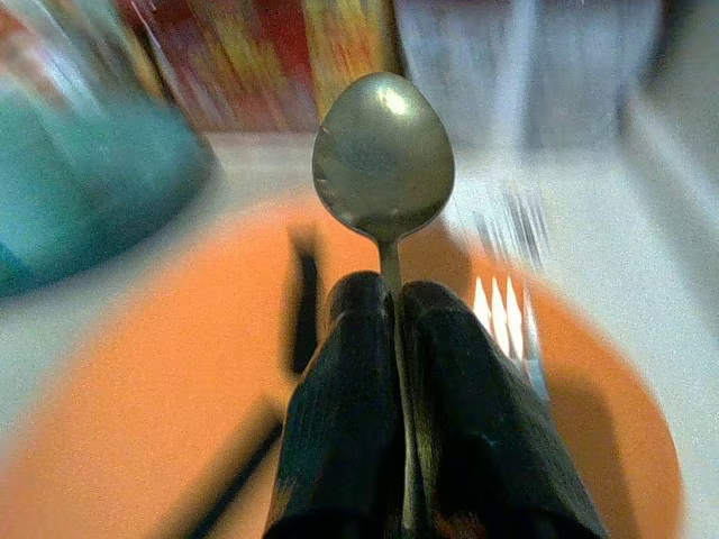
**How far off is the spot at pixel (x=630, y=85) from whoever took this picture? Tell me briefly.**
The spot at pixel (x=630, y=85) sits 10.0 inches from the camera.

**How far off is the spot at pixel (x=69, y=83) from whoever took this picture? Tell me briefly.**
The spot at pixel (x=69, y=83) sits 14.2 inches from the camera.

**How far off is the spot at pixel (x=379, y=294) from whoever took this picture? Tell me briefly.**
The spot at pixel (x=379, y=294) sits 3.5 inches from the camera.

